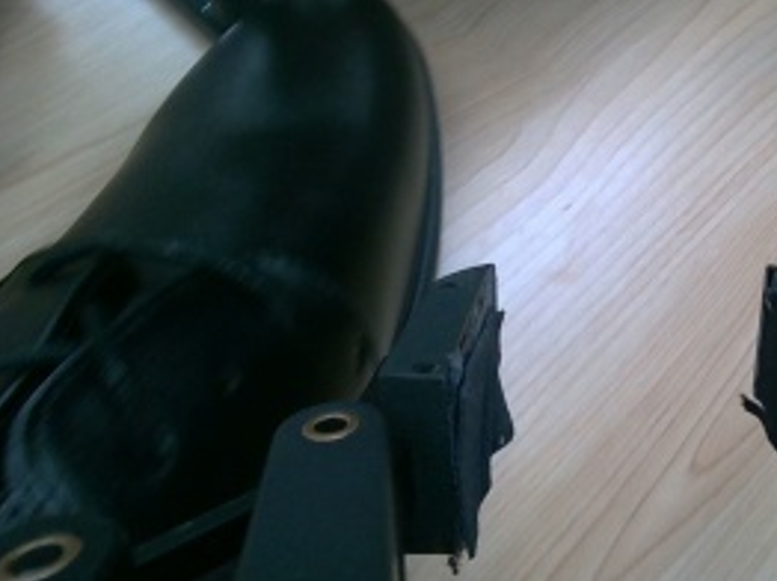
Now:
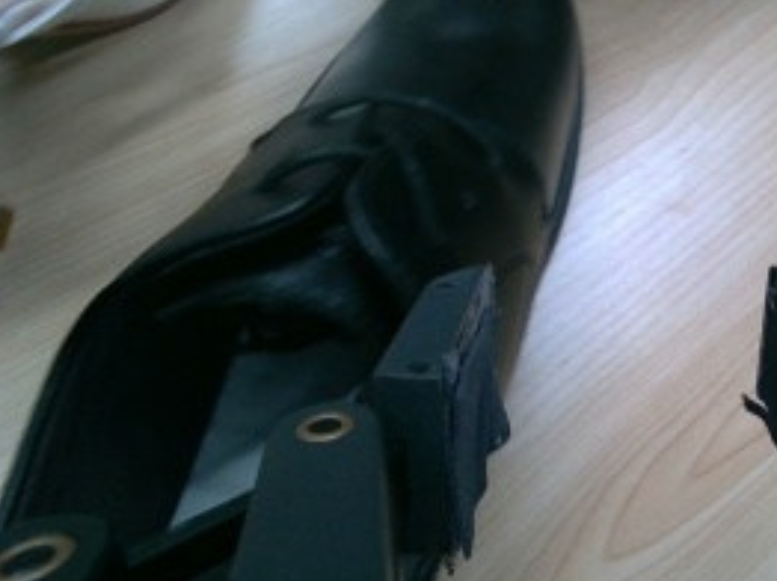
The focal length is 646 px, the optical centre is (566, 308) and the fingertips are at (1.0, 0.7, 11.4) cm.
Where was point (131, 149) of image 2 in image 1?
out of view
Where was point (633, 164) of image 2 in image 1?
[510, 229]
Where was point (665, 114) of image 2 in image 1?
[545, 166]
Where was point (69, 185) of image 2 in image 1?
out of view
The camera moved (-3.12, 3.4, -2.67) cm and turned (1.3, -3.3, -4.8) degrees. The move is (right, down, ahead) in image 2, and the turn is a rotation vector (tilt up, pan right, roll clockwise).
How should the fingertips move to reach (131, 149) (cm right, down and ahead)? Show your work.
In image 1: out of view, so can't triangulate
Estimated depth ~ 22.8 cm
Right of the camera ~ -15.5 cm
Down from the camera ~ -5.7 cm
From the fingertips = (right, down, depth) - fingertips = (-15.5, -5.7, 22.8) - (1.0, 0.7, 11.4) = (-16.5, -6.4, 11.4) cm
Between the fingers? no
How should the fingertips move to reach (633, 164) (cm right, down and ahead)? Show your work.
In image 1: (510, 229)
Lens distortion: small
With the camera's turn undone = (510, 229) rotated by (-1.3, 3.3, 4.8) degrees = (554, 241)
Disparity in x = 554 - 633 = -79 px
Pixels from centre = 554 - 566 = -12 px
Depth = (focal length * move right - pixels from centre * move ahead) / disparity = (646 * (-3.12) - (-12) * (-2.67)) / (-79) = (-2015.52 - 32.04) / (-79) = -2047.56 / (-79) = 25.9 cm
Right of the camera = (x - centre x) * depth / focal length = (633 - 566) * 25.9 / 646 = 2.7 cm
Down from the camera = (y - centre y) * depth / focal length = (164 - 308) * 25.9 / 646 = -5.8 cm
From the fingertips = (right, down, depth) - fingertips = (2.7, -5.8, 25.9) - (1.0, 0.7, 11.4) = (1.7, -6.5, 14.5) cm
Between the fingers? no
